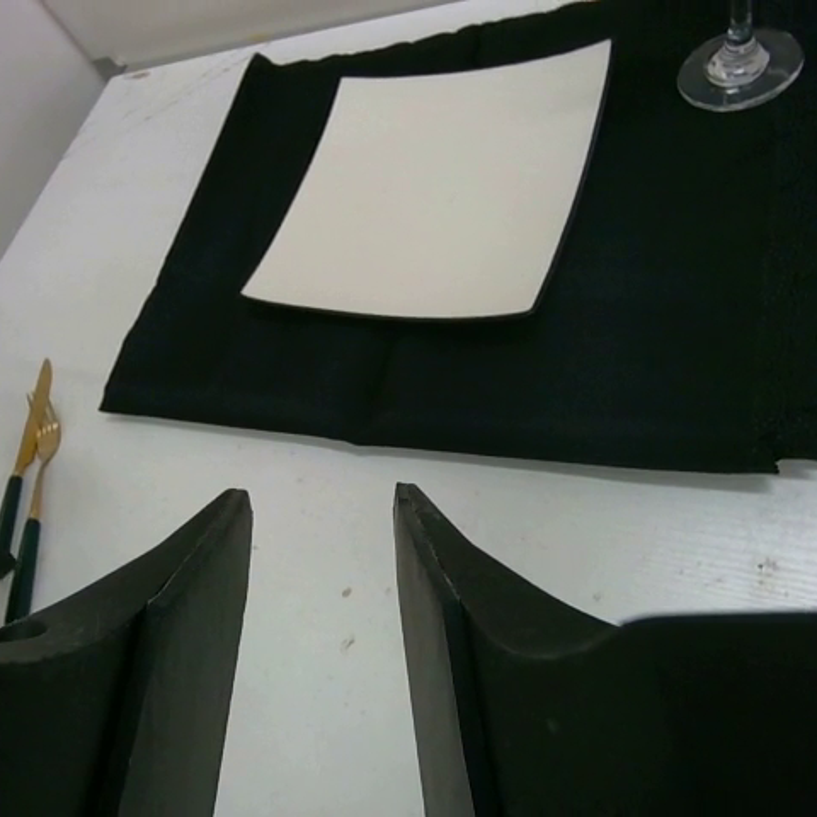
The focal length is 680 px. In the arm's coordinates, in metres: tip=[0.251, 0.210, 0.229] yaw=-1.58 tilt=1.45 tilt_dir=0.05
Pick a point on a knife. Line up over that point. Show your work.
Knife: at (7, 518)
Going straight down, the gripper lands at: (527, 667)
Error right in the image ≈ -0.371 m
Error up in the image ≈ 0.145 m
Image right, in the arm's axes = (cos(yaw), sin(yaw)) = (cos(-1.58), sin(-1.58)) = (-0.009, -1.000)
Image up, in the arm's axes = (-sin(yaw), cos(yaw)) = (1.000, -0.009)
Move = error right × image right + error up × image up = -0.371 × (-0.009, -1.000) + 0.145 × (1.000, -0.009) = (0.148, 0.370) m
Goal = tip + move = (0.251, 0.210) + (0.148, 0.370) = (0.399, 0.580) m
Distance to move = √(0.148² + 0.370²) = 0.399 m
Already lined up (within 0.02 m)? 0.399 ≥ 0.02, so no
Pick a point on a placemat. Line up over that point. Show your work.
Placemat: at (695, 339)
Going straight down, the gripper lands at: (527, 667)
Error right in the image ≈ 0.107 m
Error up in the image ≈ 0.143 m
Image right, in the arm's axes = (cos(yaw), sin(yaw)) = (cos(-1.58), sin(-1.58)) = (-0.009, -1.000)
Image up, in the arm's axes = (-sin(yaw), cos(yaw)) = (1.000, -0.009)
Move = error right × image right + error up × image up = 0.107 × (-0.009, -1.000) + 0.143 × (1.000, -0.009) = (0.142, -0.108) m
Goal = tip + move = (0.251, 0.210) + (0.142, -0.108) = (0.393, 0.102) m
Distance to move = √(0.142² + (-0.108)²) = 0.178 m
Already lined up (within 0.02 m)? 0.178 ≥ 0.02, so no
